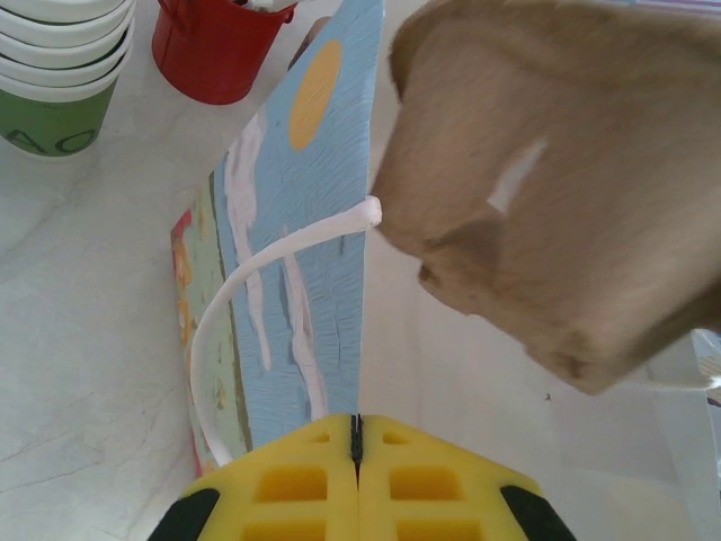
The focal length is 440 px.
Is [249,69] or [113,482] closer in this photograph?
[113,482]

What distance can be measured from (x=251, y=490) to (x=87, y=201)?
1.072 feet

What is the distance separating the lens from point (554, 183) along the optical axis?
9.6 cm

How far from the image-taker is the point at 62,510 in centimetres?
27.0

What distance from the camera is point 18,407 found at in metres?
0.27

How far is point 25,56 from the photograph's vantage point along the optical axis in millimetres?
204

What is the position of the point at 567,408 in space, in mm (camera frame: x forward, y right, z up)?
(530, 257, -165)

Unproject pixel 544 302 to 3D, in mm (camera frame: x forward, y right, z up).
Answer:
(107, 46, -7)

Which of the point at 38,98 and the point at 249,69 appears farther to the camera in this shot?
the point at 249,69

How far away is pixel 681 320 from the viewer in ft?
0.31

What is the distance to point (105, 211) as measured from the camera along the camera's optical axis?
327 mm

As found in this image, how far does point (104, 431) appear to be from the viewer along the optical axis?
0.29m

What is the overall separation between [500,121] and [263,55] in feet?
1.05

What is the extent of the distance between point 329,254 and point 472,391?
0.41 meters

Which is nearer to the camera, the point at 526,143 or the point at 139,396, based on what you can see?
the point at 526,143

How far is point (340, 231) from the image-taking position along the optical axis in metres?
0.10

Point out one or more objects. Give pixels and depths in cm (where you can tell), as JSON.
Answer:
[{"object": "carrier", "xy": [563, 203]}, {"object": "red holder", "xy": [220, 45], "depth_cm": 33.1}]
